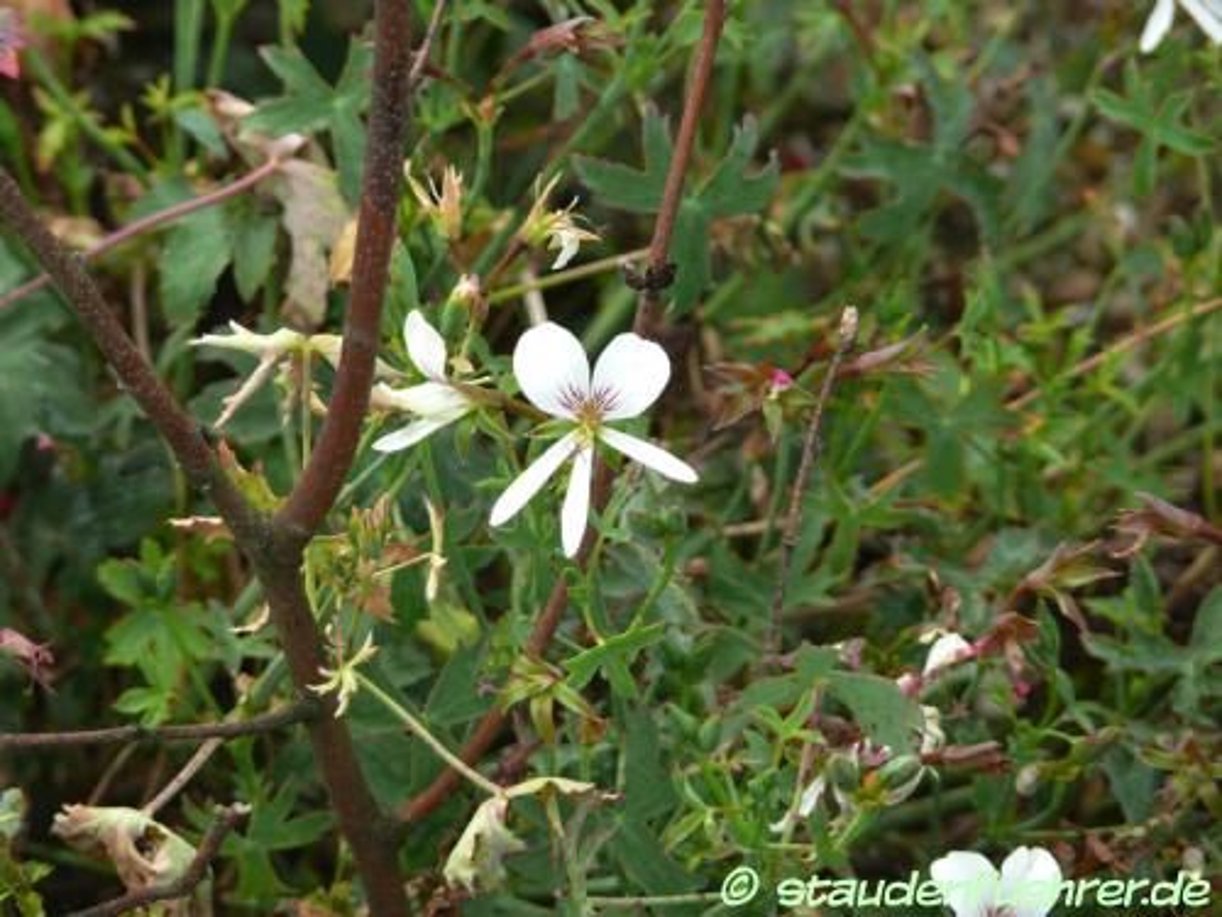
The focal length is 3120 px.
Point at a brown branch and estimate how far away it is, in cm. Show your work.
Location: (531, 651)
Edge pixels: (416, 820), (609, 473)
Size in pixels = √((609 - 416)² + (820 - 473)²) = 397 px
Actual size ≈ 6.6 cm
Distance = focal length × actual size / size in pixels = 3120 × 6.6 / 397 = 51.9 cm
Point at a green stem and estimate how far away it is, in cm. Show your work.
Location: (428, 737)
Edge pixels: (358, 676), (497, 795)
Size in pixels = √((497 - 358)² + (795 - 676)²) = 183 px
Actual size ≈ 2.9 cm
Distance = focal length × actual size / size in pixels = 3120 × 2.9 / 183 = 49.4 cm
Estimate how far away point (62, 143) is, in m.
0.651
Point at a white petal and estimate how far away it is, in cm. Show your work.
Location: (578, 502)
Edge pixels: (568, 556), (585, 448)
Size in pixels = √((585 - 568)² + (556 - 448)²) = 109 px
Actual size ≈ 1.6 cm
Distance = focal length × actual size / size in pixels = 3120 × 1.6 / 109 = 45.8 cm
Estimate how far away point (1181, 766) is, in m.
0.539
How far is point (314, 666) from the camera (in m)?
0.495
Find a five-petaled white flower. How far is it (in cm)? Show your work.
Location: (587, 416)
Edge pixels: (565, 553), (619, 336)
Size in pixels = √((619 - 565)² + (553 - 336)²) = 224 px
Actual size ≈ 3.4 cm
Distance = focal length × actual size / size in pixels = 3120 × 3.4 / 224 = 47.4 cm
